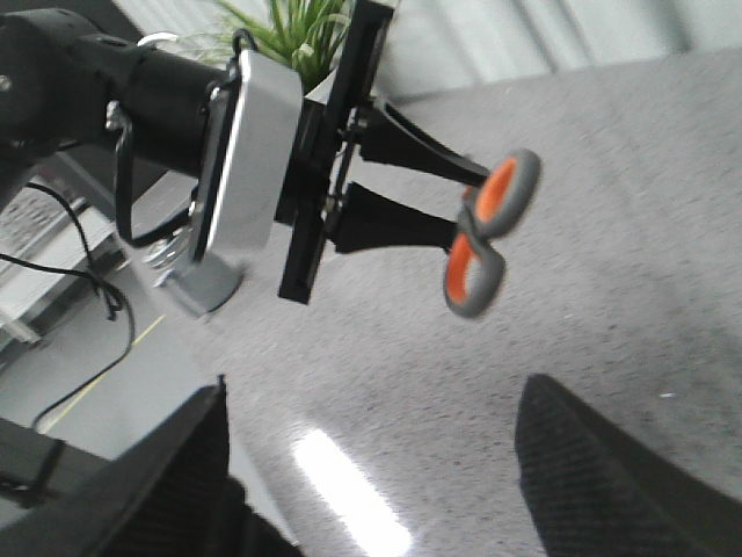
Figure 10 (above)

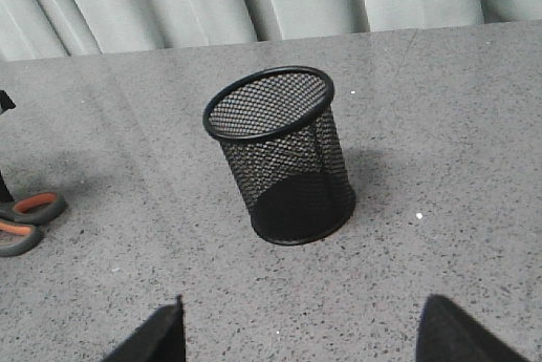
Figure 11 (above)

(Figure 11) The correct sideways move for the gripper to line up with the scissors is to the left.
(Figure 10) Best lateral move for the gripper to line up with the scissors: right.
